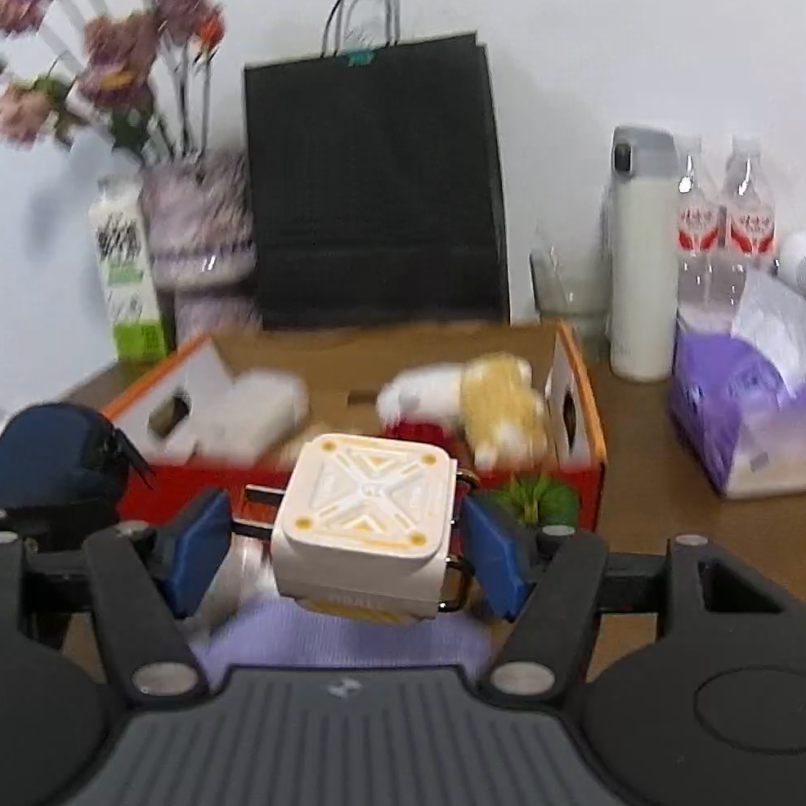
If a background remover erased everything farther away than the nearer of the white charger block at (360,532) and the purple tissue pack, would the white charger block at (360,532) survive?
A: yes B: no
A
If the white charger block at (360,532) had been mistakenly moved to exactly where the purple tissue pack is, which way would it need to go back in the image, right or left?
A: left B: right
A
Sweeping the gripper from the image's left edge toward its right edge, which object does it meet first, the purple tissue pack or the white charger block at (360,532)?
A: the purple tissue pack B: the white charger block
B
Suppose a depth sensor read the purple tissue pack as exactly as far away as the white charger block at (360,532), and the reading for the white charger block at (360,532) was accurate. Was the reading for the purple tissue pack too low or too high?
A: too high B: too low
B
